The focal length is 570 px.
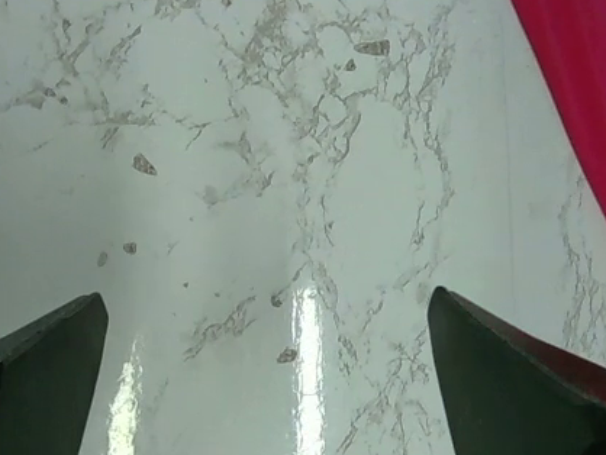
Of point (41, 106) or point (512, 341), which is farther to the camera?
point (41, 106)

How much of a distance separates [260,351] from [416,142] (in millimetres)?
148

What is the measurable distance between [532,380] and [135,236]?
164 mm

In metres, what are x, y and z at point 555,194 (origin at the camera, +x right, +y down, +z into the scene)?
(0.171, -0.022, 0.395)

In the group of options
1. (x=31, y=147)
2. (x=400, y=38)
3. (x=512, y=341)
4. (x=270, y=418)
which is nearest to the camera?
(x=512, y=341)

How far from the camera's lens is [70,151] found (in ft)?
0.681

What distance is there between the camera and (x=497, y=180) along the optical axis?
0.359 metres

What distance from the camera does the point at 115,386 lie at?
208 millimetres

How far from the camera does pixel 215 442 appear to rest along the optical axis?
9.05 inches

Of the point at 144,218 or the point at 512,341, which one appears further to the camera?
the point at 144,218

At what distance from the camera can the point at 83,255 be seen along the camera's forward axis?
0.206 m

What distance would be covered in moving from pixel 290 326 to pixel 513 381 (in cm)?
16.5

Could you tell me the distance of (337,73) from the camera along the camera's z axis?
0.951 feet

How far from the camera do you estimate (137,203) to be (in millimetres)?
221

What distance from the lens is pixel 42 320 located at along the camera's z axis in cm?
11.7

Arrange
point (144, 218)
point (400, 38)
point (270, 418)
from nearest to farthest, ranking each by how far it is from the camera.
point (144, 218), point (270, 418), point (400, 38)

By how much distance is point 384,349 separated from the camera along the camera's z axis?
11.40 inches

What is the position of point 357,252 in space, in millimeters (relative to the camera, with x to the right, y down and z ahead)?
(27, 13, 285)

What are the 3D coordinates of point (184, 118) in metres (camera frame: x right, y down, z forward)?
(-0.050, -0.046, 0.237)

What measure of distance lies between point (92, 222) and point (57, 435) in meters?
0.112

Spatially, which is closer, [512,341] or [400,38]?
[512,341]

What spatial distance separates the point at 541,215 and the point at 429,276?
0.117 m

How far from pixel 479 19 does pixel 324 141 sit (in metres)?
0.159
